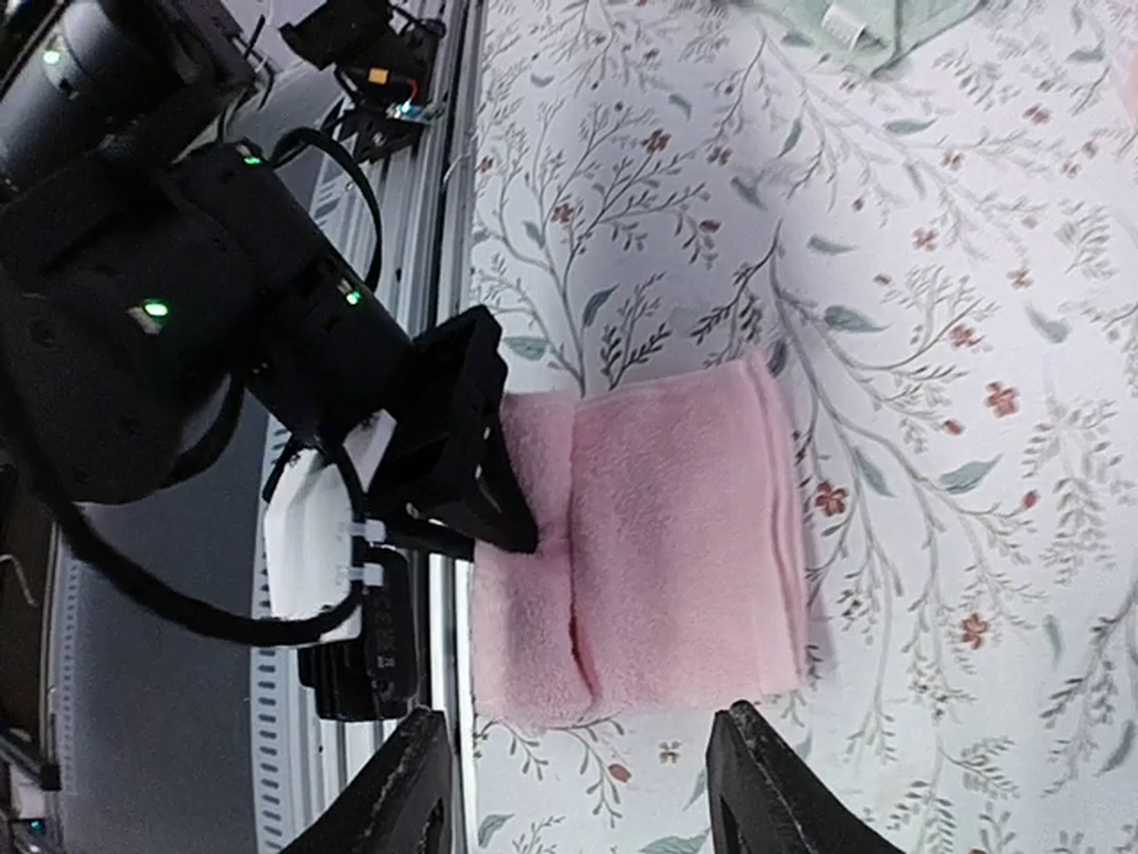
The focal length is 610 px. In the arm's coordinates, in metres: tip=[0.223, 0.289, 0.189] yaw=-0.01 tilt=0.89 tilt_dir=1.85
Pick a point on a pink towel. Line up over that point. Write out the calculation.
Pink towel: at (658, 596)
Going straight down, the gripper lands at: (710, 685)
Error right in the image: about -0.020 m
Error up in the image: about 0.041 m
Image right, in the arm's axes = (cos(yaw), sin(yaw)) = (cos(-0.01), sin(-0.01)) = (1.000, -0.010)
Image up, in the arm's axes = (-sin(yaw), cos(yaw)) = (0.010, 1.000)
Move = error right * image right + error up * image up = -0.020 * (1.000, -0.010) + 0.041 * (0.010, 1.000) = (-0.020, 0.041) m
Goal = tip + move = (0.223, 0.289) + (-0.020, 0.041) = (0.203, 0.330) m
Distance to move = sqrt((-0.020)^2 + 0.041^2) = 0.046 m
Lined up before moving (within 0.02 m)? 0.046 >= 0.02, so no
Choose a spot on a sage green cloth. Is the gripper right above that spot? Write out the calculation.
Sage green cloth: at (895, 25)
Going straight down, the gripper lands at: (710, 685)
Error right in the image: about 0.183 m
Error up in the image: about 0.370 m
Image right, in the arm's axes = (cos(yaw), sin(yaw)) = (cos(-0.01), sin(-0.01)) = (1.000, -0.010)
Image up, in the arm's axes = (-sin(yaw), cos(yaw)) = (0.010, 1.000)
Move = error right * image right + error up * image up = 0.183 * (1.000, -0.010) + 0.370 * (0.010, 1.000) = (0.187, 0.368) m
Goal = tip + move = (0.223, 0.289) + (0.187, 0.368) = (0.410, 0.657) m
Distance to move = sqrt(0.187^2 + 0.368^2) = 0.413 m
Lined up (within 0.02 m)? 0.413 >= 0.02, so no
